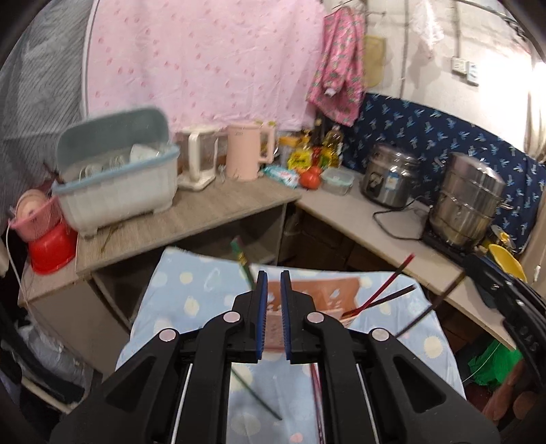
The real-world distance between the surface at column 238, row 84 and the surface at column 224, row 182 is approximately 0.448 m.
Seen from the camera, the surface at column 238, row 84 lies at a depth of 0.775 m.
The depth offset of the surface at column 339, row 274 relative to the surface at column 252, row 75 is -0.281 m.
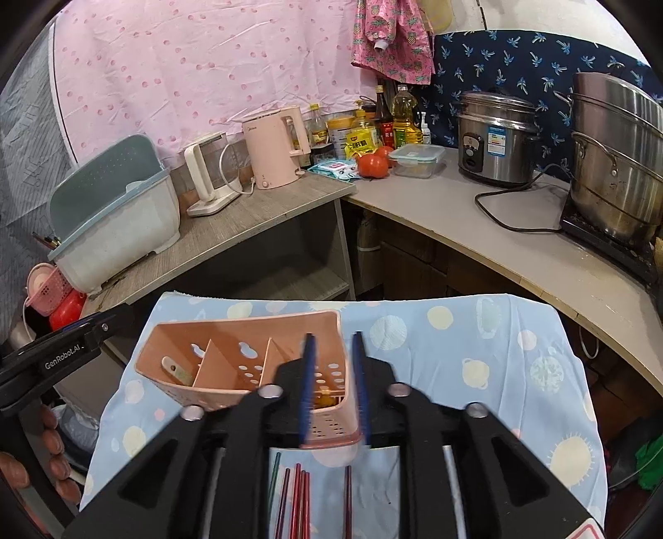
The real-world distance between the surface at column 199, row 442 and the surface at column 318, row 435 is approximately 0.188 m.
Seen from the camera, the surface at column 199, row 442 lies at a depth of 0.055 m.
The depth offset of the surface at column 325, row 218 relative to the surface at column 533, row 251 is 0.404 m.
